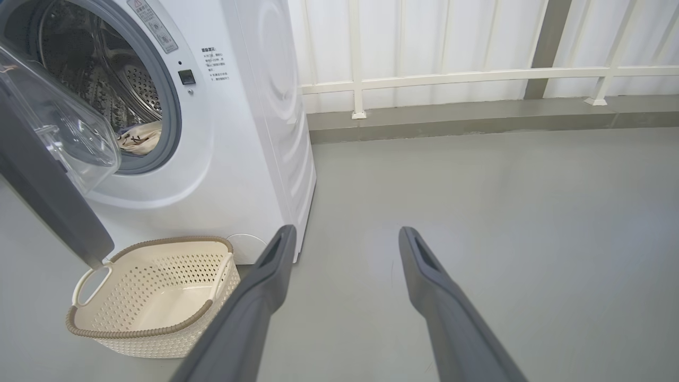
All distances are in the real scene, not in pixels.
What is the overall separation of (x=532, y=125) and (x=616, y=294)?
3.034ft

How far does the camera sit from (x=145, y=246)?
1.914 feet

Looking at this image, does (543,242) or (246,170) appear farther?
(543,242)

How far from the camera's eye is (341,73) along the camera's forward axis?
1.20 meters

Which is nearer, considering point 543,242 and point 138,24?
point 138,24

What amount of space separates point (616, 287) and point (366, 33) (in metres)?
1.18

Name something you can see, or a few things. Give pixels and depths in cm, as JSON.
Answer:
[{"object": "white railing", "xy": [451, 76], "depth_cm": 119.3}]

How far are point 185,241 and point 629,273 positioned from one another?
0.99m

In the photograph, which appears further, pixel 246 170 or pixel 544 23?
pixel 544 23

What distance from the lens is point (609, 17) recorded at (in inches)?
41.02

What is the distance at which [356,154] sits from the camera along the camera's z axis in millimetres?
1188

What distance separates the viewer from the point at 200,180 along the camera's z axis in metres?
0.51

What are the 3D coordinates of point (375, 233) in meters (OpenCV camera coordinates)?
(0.101, 0.122, 0.736)

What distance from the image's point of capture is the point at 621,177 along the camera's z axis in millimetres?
840

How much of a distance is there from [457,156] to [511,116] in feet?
1.28

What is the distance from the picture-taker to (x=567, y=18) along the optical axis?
3.500 ft

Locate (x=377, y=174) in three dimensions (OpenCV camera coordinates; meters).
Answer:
(0.149, -0.062, 1.018)

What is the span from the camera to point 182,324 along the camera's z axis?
405mm
